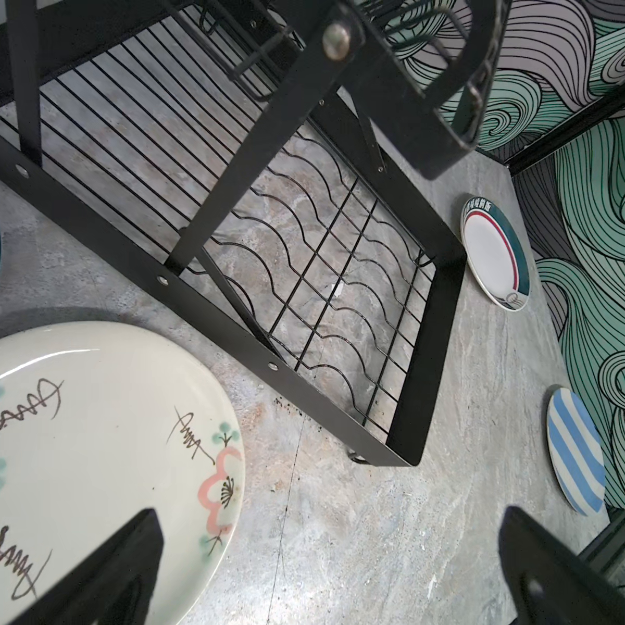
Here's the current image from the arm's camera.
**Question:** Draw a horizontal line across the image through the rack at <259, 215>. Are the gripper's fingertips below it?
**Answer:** yes

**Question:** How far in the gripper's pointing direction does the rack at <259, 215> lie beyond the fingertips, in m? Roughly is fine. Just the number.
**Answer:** 0.30

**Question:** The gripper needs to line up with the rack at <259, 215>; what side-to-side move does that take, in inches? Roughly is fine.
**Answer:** 3 to the left

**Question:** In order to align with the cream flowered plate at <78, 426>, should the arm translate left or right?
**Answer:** left

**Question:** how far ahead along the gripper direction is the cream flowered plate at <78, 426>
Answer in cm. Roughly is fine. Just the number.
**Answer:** 12

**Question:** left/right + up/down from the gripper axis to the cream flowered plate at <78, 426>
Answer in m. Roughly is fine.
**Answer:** 0.17 to the left, 0.08 down

